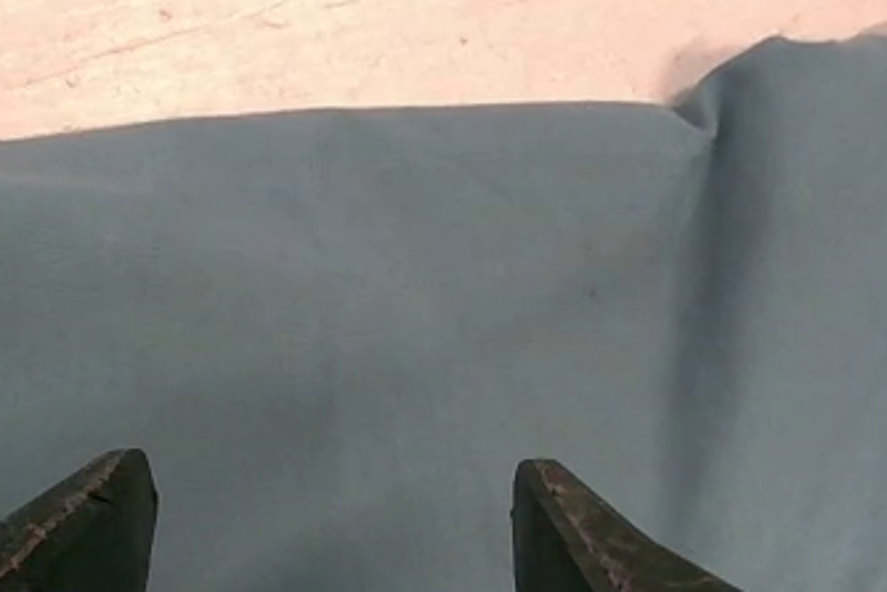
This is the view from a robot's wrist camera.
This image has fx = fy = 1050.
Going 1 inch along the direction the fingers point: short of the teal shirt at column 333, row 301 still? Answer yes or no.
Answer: Yes.
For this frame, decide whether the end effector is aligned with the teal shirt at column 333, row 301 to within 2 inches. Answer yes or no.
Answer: Yes.
